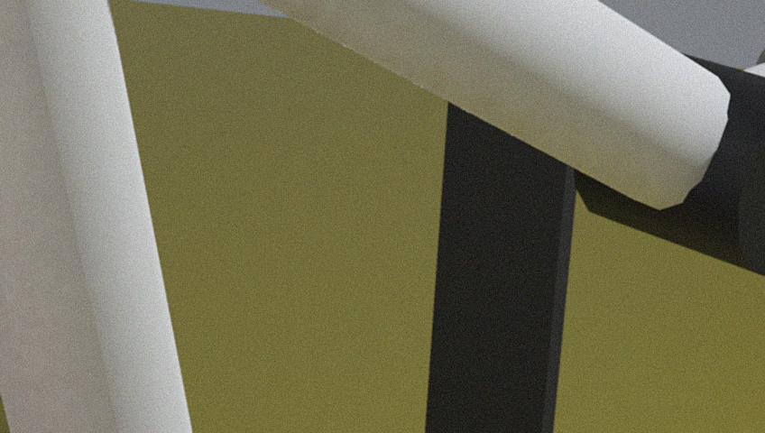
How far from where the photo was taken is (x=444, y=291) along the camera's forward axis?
202.5 centimetres

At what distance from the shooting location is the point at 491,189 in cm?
197.7

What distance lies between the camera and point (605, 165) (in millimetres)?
701

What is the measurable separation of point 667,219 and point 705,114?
0.050 metres

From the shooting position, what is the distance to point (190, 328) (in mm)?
3238

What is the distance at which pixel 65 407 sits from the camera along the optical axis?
588 millimetres

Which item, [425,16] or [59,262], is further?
[425,16]

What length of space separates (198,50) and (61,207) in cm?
433.7

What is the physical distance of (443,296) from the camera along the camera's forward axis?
79.81 inches

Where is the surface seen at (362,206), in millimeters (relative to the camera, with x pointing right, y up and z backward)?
(-40, 21, -3848)

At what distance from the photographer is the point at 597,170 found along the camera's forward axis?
0.707 metres

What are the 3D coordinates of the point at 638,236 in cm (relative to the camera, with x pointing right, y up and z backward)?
(49.8, -4.0, -377.2)

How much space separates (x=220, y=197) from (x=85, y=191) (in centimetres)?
330.3

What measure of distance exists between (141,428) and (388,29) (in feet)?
0.482

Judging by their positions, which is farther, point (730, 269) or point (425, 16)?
point (730, 269)

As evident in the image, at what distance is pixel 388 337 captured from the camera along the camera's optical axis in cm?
324.8

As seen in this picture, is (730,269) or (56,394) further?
(730,269)

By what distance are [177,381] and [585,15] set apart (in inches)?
7.39

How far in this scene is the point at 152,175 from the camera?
3.950m

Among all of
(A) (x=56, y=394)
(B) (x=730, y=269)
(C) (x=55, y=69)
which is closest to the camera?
(C) (x=55, y=69)

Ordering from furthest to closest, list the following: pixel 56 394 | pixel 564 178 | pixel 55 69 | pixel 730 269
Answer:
1. pixel 730 269
2. pixel 564 178
3. pixel 56 394
4. pixel 55 69

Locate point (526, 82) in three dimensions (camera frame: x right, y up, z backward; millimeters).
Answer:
(48, 45, -650)

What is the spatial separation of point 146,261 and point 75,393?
0.045 m
